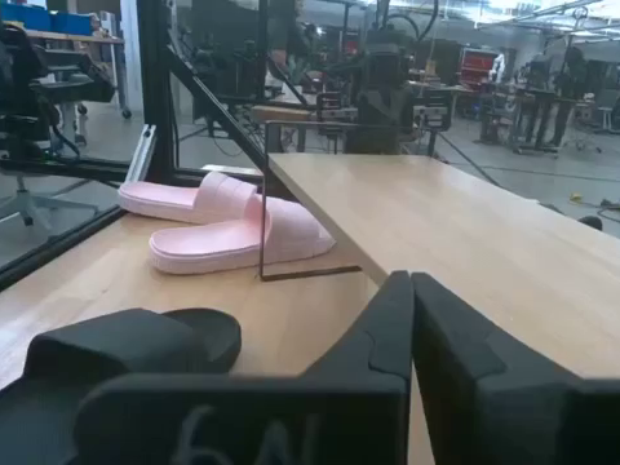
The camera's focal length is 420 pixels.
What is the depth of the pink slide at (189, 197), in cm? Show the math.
Real size: about 18.9 cm
Edge pixels: (119, 197), (249, 197)
Apparent size = 249 - 119 = 130 px
Depth = focal length * real size / apparent size = 420 * 18.9 / 130 = 61.1 cm
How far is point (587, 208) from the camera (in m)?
3.674
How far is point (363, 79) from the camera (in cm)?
52.4
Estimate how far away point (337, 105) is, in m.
0.546
